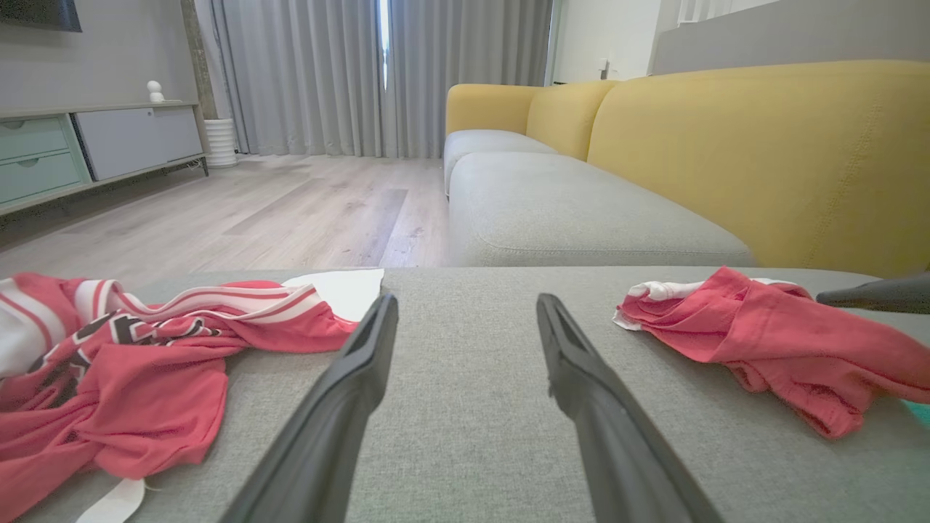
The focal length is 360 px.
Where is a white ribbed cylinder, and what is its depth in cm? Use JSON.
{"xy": [221, 133], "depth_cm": 267.4}
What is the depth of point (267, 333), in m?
0.261
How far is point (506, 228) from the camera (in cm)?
66.1
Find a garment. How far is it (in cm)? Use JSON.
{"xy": [805, 351], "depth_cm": 20.8}
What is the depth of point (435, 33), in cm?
312.7
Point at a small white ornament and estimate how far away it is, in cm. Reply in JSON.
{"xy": [156, 89], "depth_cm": 221.6}
